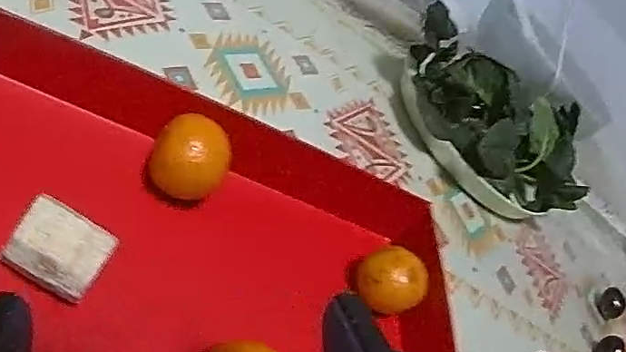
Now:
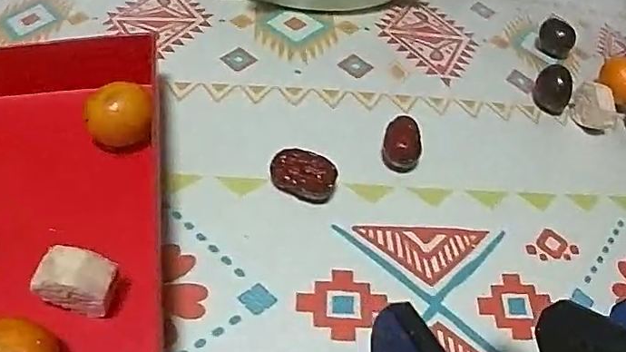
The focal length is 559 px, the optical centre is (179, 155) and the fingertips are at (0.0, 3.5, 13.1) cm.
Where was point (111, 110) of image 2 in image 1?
[400, 281]
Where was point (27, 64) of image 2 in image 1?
[295, 163]
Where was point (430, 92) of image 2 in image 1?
[544, 327]
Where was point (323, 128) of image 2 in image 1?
[495, 341]
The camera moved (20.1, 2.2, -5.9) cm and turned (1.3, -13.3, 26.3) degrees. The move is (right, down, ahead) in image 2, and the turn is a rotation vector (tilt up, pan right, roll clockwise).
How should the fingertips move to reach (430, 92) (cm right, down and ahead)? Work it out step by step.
Match in image 1: (544, 327)
Lens distortion: too large to triangulate
Depth ≈ 30.5 cm
Right of the camera ≈ 14.8 cm
Down from the camera ≈ -3.7 cm
Offset = (right, down, depth) - fingertips = (14.8, -3.7, 30.5) - (0.0, 3.5, 13.1) = (14.8, -7.2, 17.4) cm
If I closed now, would that point be between the fingertips? no
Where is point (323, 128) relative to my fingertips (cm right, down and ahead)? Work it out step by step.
Match in image 1: (495, 341)
Lens distortion: too large to triangulate
Depth ≈ 28.8 cm
Right of the camera ≈ 7.6 cm
Down from the camera ≈ -1.5 cm
Offset = (right, down, depth) - fingertips = (7.6, -1.5, 28.8) - (0.0, 3.5, 13.1) = (7.6, -5.0, 15.7) cm
If I closed now, would that point be between the fingertips? no
